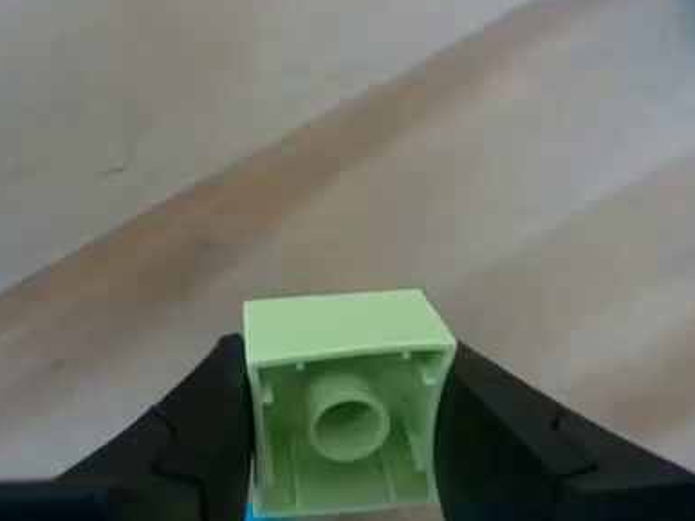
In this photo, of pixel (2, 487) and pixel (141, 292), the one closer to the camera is pixel (2, 487).
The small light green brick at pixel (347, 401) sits 0.096 m from the camera.
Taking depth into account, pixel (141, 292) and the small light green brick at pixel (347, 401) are 0.046 m apart.
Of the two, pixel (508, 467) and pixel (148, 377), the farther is pixel (148, 377).
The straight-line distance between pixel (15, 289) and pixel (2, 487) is 0.082 m.
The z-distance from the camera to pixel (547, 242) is 0.132 m.
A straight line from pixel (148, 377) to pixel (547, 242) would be 0.090 m long.
